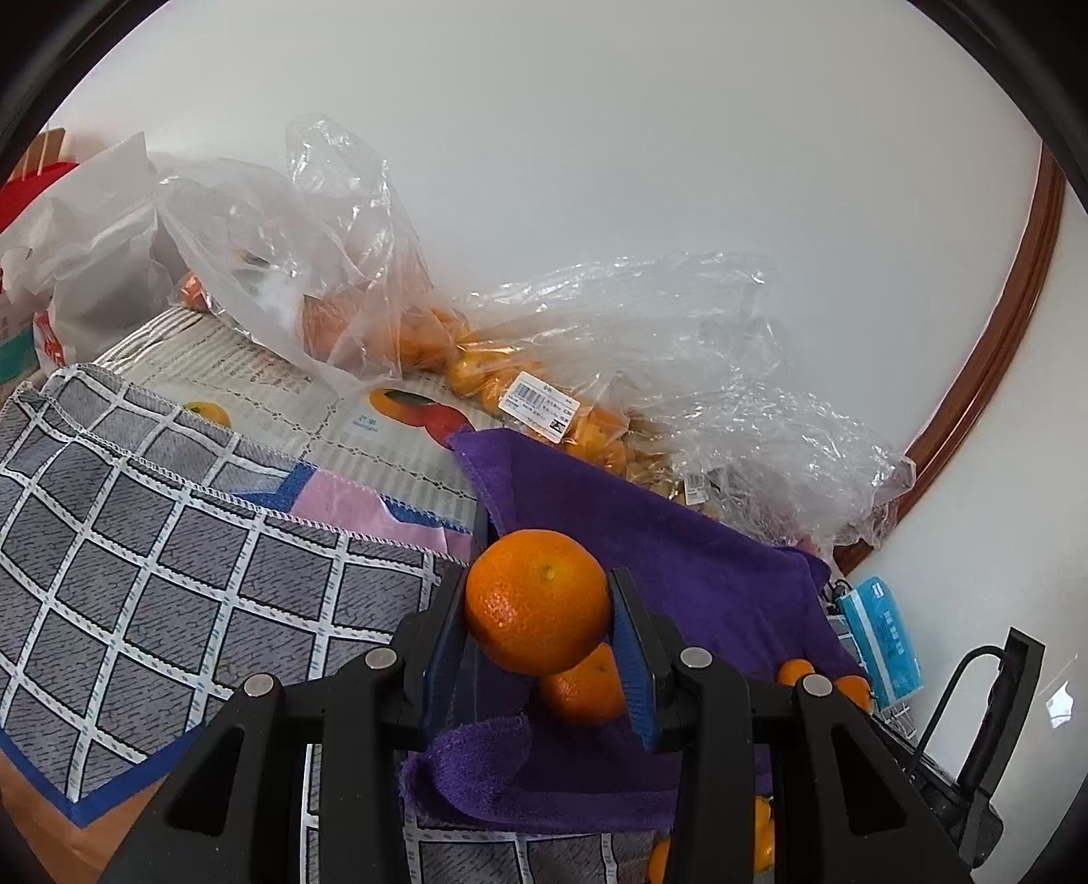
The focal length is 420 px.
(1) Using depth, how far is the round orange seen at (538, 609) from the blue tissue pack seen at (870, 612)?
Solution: About 19 inches apart.
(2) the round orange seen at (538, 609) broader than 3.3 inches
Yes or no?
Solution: No.
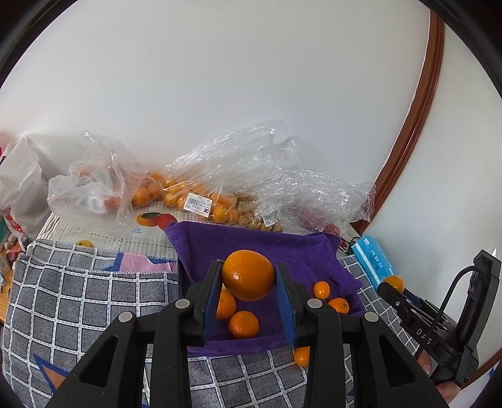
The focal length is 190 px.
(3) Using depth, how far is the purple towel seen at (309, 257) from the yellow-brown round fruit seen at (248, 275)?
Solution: About 13 inches apart.
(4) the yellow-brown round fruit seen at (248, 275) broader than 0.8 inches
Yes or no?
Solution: Yes.
